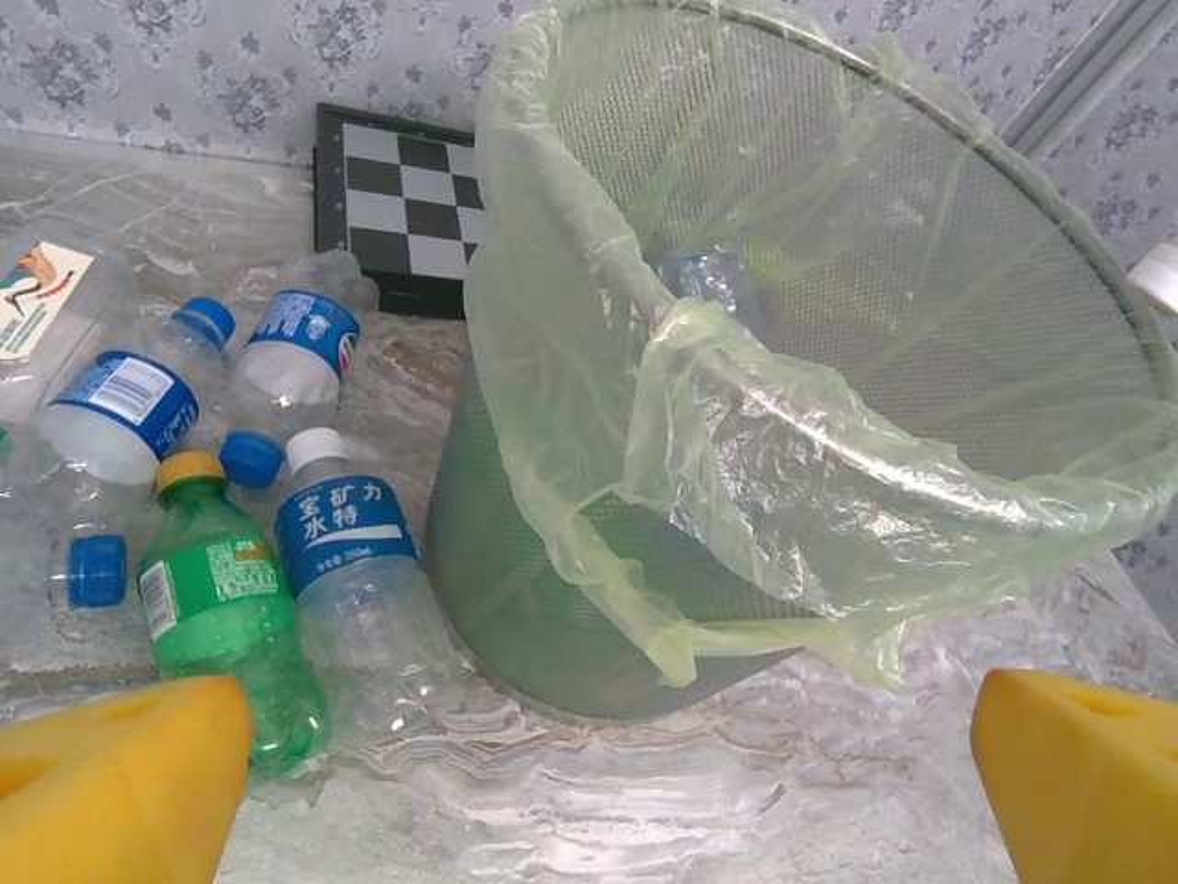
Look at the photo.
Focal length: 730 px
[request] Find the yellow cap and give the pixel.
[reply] (188, 470)
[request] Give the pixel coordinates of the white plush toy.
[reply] Not in the image.
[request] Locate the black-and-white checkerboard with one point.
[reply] (396, 203)
